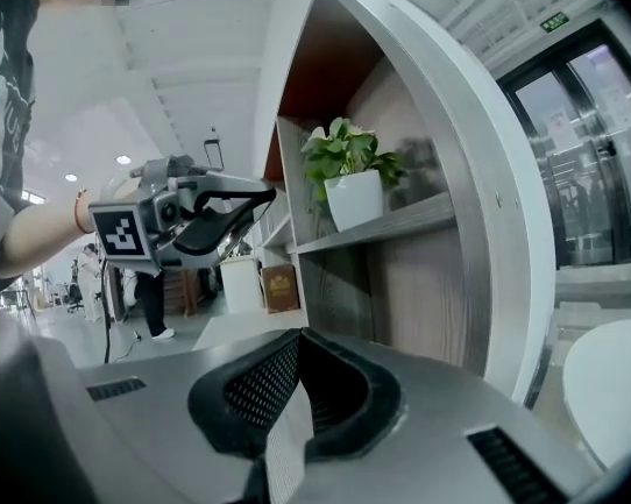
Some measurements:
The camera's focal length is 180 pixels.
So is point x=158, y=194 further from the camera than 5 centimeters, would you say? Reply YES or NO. YES.
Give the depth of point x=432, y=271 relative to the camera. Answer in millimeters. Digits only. 208
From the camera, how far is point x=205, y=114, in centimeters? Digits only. 158.1
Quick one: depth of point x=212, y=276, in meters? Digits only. 3.780
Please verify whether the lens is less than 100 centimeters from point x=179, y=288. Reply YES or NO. NO.
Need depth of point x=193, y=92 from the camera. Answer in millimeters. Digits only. 1214
